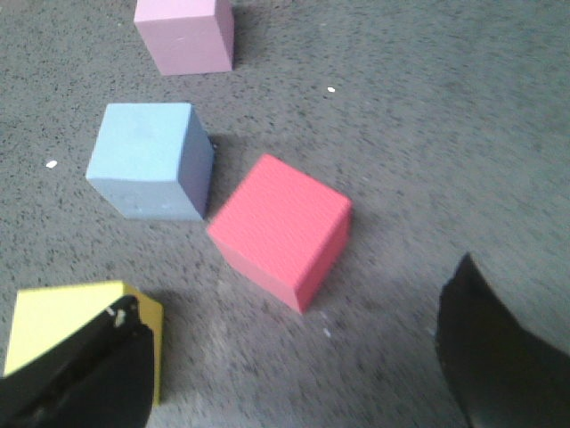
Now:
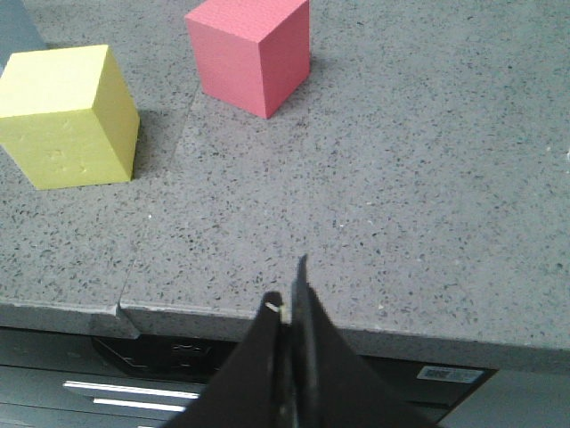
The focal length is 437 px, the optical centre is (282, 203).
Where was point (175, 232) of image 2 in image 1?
out of view
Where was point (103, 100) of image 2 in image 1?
hidden
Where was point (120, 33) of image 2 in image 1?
hidden
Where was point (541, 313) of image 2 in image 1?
out of view
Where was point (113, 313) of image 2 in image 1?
out of view
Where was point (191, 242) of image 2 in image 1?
out of view
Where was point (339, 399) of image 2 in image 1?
on the gripper
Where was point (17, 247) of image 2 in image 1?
out of view
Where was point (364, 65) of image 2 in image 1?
[410, 226]
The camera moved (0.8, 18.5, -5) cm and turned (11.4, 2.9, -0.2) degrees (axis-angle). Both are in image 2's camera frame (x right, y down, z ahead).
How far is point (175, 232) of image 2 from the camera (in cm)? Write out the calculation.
Match in image 1: out of view, so can't triangulate
Depth ≈ 26.0 cm
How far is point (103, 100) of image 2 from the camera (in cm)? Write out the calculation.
Match in image 1: hidden, so can't triangulate
Depth ≈ 25.3 cm
